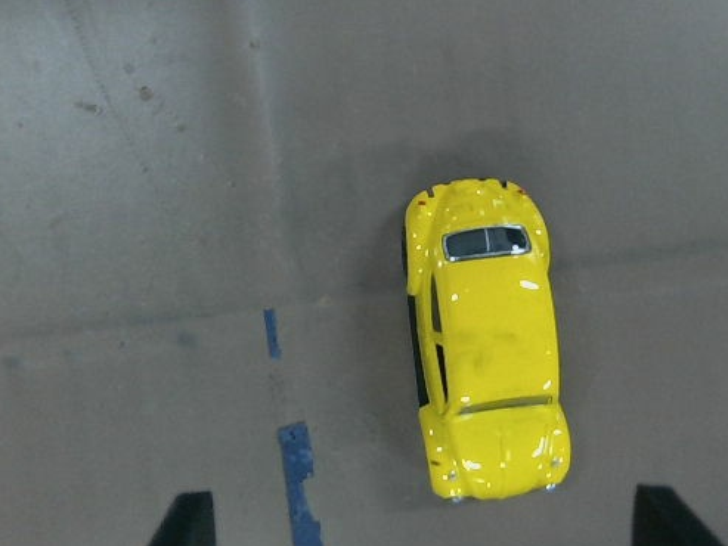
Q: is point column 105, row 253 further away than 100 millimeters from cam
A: yep
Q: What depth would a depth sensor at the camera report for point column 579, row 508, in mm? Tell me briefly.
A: 248 millimeters from the camera.
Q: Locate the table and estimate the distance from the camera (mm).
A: column 115, row 124, 235 millimeters
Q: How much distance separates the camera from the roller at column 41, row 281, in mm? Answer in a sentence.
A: The camera can't see the roller from here.
